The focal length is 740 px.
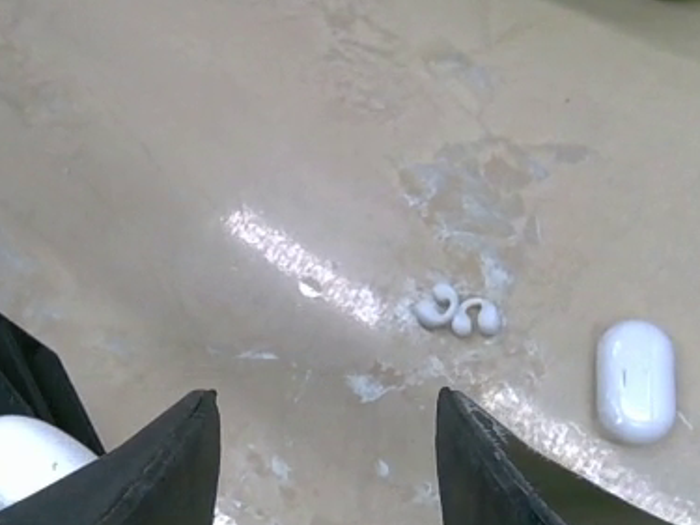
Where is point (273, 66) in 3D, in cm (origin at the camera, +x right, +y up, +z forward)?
(-5.3, 13.3, 51.1)

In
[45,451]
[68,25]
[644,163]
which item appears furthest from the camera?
[68,25]

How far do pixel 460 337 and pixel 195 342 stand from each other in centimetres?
16.3

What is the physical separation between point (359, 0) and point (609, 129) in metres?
0.190

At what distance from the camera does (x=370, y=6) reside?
515mm

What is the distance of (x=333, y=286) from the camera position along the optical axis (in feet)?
1.486

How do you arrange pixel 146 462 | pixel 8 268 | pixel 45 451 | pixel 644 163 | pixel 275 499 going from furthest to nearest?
pixel 8 268 > pixel 644 163 > pixel 275 499 > pixel 45 451 > pixel 146 462

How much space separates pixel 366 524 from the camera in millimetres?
405

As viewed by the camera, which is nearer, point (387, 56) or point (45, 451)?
point (45, 451)

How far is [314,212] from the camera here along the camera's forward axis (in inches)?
18.55

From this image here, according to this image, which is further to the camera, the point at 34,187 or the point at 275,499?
the point at 34,187

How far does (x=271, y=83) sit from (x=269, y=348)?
0.603 ft

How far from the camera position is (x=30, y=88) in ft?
1.763

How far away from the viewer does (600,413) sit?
1.289ft

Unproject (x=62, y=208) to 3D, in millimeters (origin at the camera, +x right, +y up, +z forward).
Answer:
(-197, 37, 501)

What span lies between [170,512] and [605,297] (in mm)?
370

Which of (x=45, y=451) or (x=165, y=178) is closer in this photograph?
(x=45, y=451)

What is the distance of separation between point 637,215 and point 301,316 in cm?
20.9

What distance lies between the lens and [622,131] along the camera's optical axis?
0.458 metres

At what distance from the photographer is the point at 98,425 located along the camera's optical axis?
446mm

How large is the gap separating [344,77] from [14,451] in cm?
39.3

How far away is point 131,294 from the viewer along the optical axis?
1.548 ft

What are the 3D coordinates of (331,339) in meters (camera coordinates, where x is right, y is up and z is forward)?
(-0.012, -0.047, 0.443)
